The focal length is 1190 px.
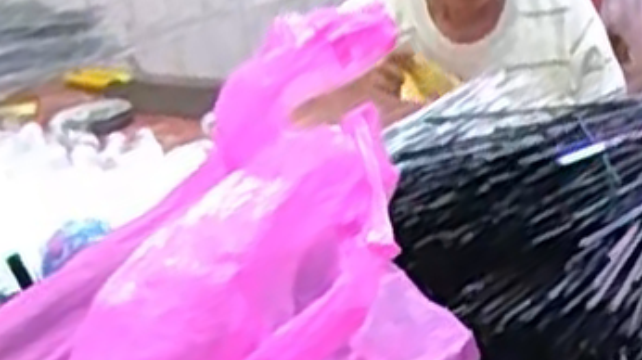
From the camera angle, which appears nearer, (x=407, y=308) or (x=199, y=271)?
(x=199, y=271)

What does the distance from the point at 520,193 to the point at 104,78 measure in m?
0.901

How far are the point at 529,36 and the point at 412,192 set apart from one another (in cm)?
97.8

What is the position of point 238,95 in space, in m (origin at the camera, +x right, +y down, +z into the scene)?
(-0.035, -0.036, 0.525)

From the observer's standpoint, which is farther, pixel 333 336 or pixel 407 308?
pixel 407 308

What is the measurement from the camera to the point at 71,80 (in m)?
1.508

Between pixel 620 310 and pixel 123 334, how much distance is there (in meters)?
0.265

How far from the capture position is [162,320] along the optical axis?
0.469 metres

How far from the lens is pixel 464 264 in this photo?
660 millimetres

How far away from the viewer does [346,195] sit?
0.521 m

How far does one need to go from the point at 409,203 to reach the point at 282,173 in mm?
194

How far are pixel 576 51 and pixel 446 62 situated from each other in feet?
0.599

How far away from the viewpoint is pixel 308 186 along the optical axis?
0.510m

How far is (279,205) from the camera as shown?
500 millimetres

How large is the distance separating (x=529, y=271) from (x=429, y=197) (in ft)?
0.273

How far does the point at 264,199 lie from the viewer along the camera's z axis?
499mm

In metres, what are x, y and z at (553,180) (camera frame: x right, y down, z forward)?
(0.132, 0.000, 0.675)

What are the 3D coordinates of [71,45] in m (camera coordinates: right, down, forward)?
(-0.349, -0.187, 1.720)

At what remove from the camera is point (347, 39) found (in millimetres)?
540

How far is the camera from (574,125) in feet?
2.526
